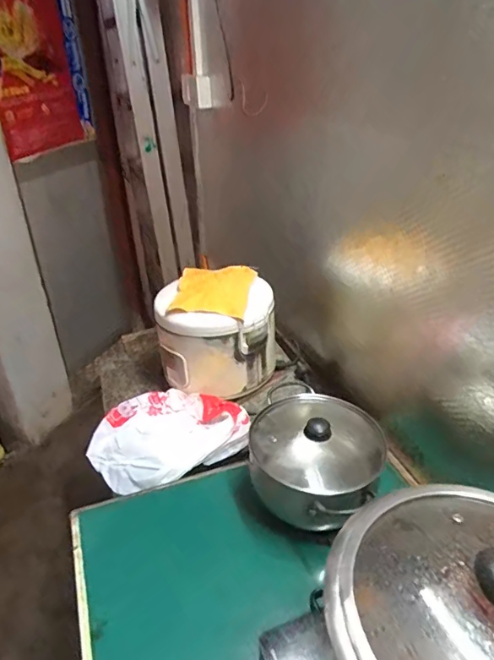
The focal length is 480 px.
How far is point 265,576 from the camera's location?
722mm

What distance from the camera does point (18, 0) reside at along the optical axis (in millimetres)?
1941

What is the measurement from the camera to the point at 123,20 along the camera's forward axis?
69.49 inches

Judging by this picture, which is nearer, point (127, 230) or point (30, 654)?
point (30, 654)

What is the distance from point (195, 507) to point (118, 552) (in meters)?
0.14

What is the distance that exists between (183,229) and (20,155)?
2.443ft

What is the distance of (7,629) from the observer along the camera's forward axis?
1.52 metres

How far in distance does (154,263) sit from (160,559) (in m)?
2.08

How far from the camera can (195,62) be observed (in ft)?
5.13

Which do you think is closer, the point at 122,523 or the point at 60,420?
the point at 122,523

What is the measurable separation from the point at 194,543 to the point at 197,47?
1.45 metres

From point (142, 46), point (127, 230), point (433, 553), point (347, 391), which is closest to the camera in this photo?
point (433, 553)

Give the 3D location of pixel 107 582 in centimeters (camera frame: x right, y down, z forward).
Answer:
(-21.3, 38.6, 72.4)

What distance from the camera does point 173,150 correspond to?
6.625ft

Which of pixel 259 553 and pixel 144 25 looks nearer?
pixel 259 553

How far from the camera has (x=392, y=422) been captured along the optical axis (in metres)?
0.97

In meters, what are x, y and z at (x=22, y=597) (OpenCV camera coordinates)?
(-0.756, 0.902, 1.595)

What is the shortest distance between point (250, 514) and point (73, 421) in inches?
63.02

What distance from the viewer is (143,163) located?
195.2cm

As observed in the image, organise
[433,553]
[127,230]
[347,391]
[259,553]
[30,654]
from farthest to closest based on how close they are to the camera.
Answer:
[127,230], [30,654], [347,391], [259,553], [433,553]

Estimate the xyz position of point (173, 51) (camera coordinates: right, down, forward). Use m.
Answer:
(-0.285, -1.078, 1.861)

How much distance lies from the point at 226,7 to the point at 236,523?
1.55 metres

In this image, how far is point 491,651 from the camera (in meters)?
0.35
